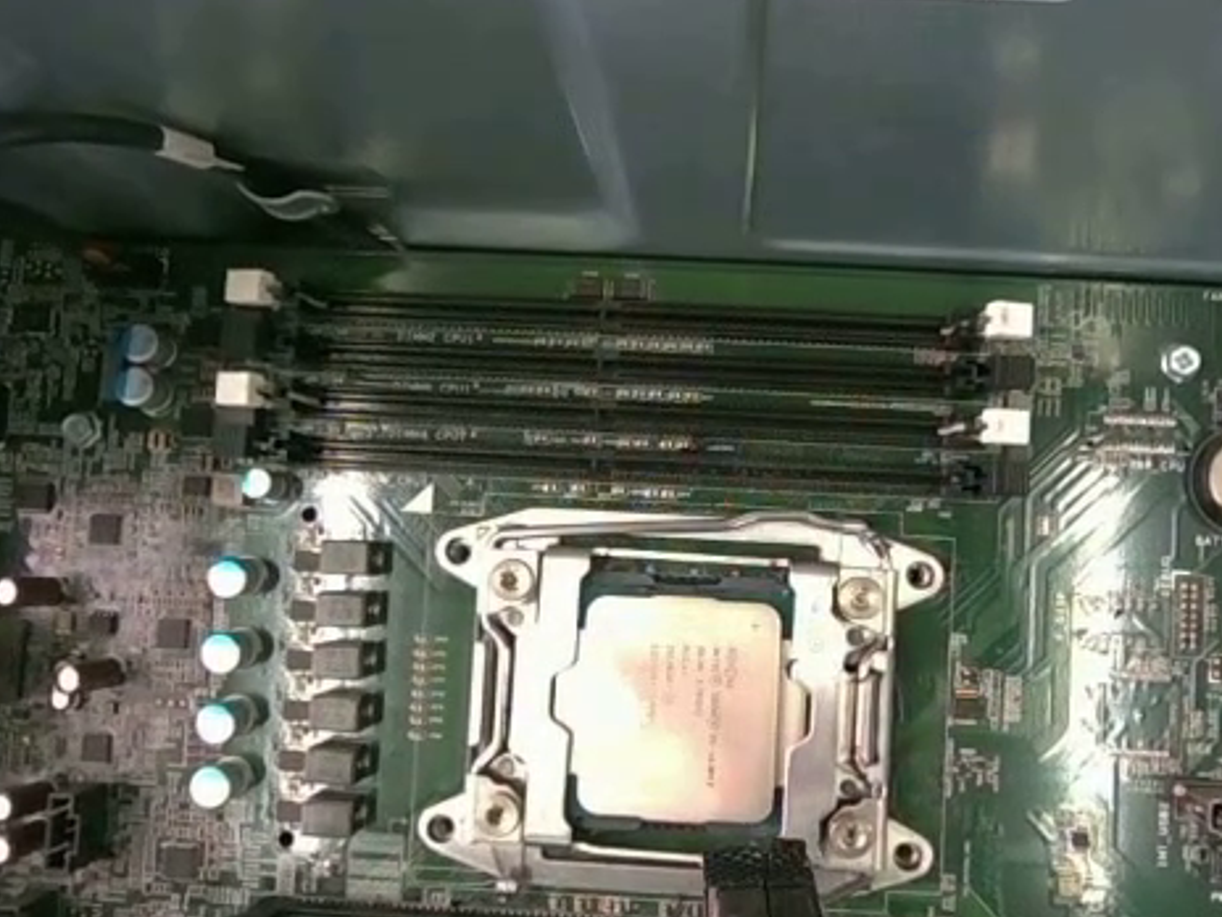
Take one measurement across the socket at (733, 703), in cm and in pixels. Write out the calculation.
Actual size ≈ 8.3 cm
Edges: (473, 696), (892, 708)
Size in pixels = √((892 − 473)² + (708 − 696)²) = 419 px
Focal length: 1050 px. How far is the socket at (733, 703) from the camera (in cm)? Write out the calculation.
Depth = focal length × actual size ÷ size in pixels = 1050 × 8.3 ÷ 419 = 20.8 cm
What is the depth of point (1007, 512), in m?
0.213
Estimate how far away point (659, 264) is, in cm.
21.8
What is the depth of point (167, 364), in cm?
21.8
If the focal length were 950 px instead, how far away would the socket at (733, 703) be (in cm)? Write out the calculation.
Depth = focal length × actual size ÷ size in pixels = 950 × 8.3 ÷ 419 = 18.8 cm
